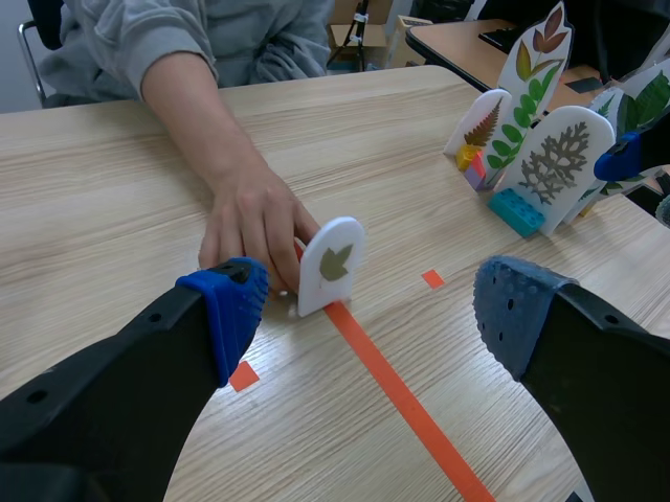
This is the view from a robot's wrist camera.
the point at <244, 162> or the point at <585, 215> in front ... The point at <244, 162>.
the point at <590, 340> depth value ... 85 mm.
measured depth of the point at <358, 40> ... 2071 mm.
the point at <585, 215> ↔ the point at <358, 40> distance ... 1846 mm.
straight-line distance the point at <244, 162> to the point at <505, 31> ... 998 mm.
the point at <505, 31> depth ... 1059 mm.
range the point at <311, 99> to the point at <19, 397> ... 609 mm.
